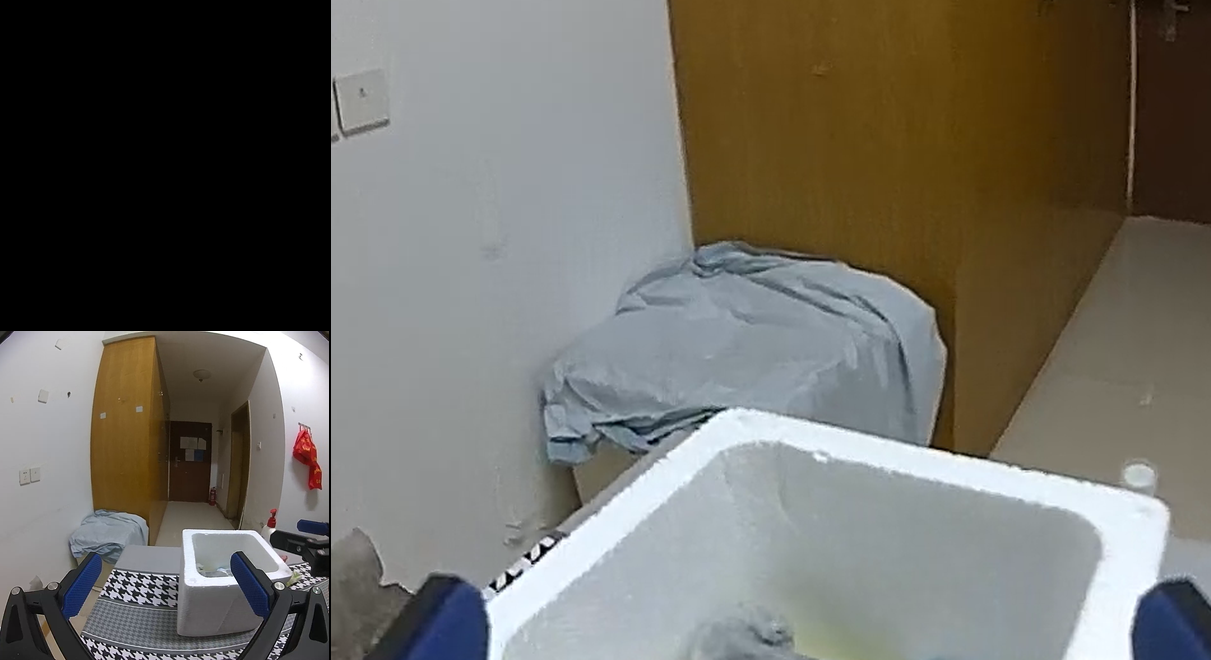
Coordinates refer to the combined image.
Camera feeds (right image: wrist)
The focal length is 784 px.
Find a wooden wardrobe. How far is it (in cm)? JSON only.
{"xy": [872, 0], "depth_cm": 126.7}
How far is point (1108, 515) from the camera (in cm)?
24.1
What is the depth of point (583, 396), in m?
1.284
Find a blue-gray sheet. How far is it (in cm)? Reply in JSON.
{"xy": [745, 359], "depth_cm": 127.2}
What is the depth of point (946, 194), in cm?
136.4
